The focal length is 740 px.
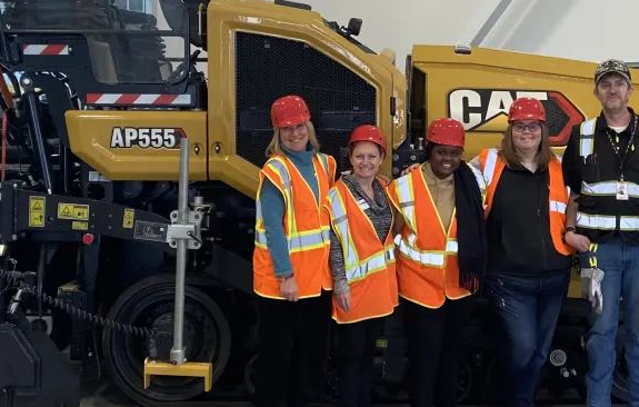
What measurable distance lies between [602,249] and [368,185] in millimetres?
1188

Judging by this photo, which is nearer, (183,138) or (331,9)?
(183,138)

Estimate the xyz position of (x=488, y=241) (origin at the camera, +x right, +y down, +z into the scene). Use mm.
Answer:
(839, 190, 3672)

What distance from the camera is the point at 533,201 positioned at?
3.57 m

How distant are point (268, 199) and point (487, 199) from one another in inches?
42.8

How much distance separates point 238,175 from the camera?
12.8 feet

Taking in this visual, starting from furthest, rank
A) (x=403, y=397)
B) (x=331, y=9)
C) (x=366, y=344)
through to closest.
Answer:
(x=331, y=9), (x=403, y=397), (x=366, y=344)

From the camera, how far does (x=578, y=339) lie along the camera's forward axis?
13.6 feet

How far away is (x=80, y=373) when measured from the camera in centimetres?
409

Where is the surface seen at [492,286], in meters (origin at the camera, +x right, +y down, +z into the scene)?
(0.87, 0.41, 3.72)

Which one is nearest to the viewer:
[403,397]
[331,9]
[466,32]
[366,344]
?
[366,344]

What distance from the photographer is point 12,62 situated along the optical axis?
401 centimetres

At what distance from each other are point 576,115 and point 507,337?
1.34 metres

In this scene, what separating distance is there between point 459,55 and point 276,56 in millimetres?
1099

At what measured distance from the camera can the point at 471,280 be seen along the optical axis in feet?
11.6

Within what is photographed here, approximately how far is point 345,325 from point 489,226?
34.0 inches

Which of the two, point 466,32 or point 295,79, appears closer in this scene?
point 295,79

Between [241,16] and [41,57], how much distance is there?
1.10m

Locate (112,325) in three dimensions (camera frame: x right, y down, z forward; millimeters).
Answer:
(-1099, 646, 4028)

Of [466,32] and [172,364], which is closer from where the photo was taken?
[172,364]

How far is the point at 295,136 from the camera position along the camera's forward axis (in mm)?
3488

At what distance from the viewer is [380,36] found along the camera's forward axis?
9.54 metres

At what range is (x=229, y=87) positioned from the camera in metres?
3.85
